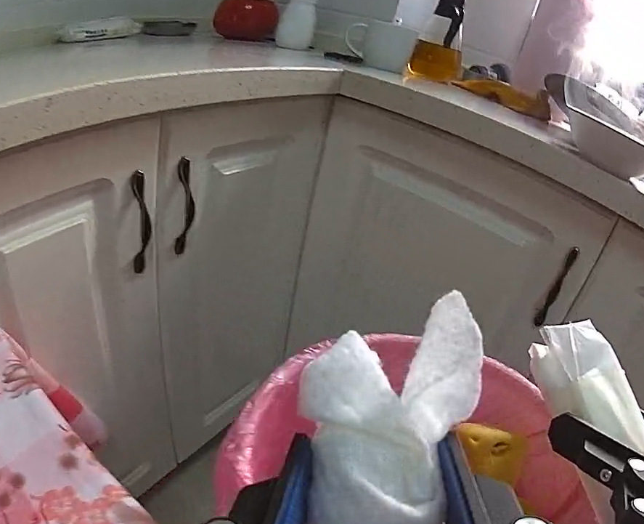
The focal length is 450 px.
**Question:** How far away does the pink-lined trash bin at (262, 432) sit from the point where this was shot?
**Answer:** 24.4 centimeters

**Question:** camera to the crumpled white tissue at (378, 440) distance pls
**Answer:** 10.2 centimeters

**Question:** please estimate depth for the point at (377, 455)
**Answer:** 10.0 centimeters

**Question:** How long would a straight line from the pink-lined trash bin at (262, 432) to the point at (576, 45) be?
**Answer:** 89.5 centimeters

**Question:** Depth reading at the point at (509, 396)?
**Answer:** 30.9 centimeters

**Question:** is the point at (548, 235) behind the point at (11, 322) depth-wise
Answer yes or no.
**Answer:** yes

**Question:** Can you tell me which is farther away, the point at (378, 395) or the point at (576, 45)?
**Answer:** the point at (576, 45)

